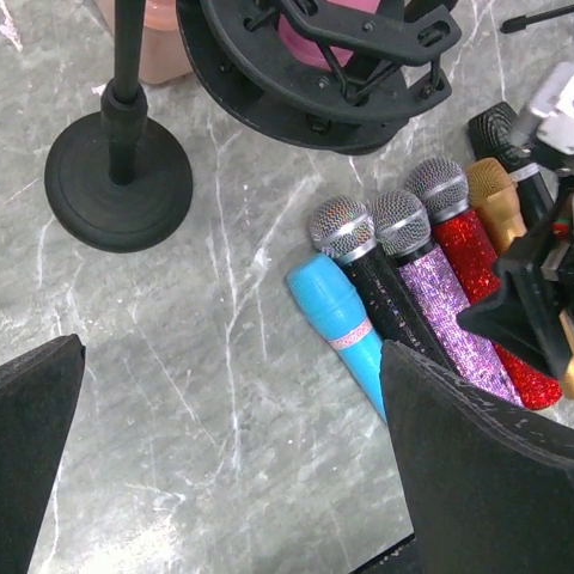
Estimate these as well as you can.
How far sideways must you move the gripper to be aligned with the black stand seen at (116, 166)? Measured left/right from the fingertips, the black stand seen at (116, 166) sits 3.4 in left.
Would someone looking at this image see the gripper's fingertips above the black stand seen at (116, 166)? Nope.
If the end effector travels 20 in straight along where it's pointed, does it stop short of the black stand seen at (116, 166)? nope
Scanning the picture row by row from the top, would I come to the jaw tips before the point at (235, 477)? Yep.
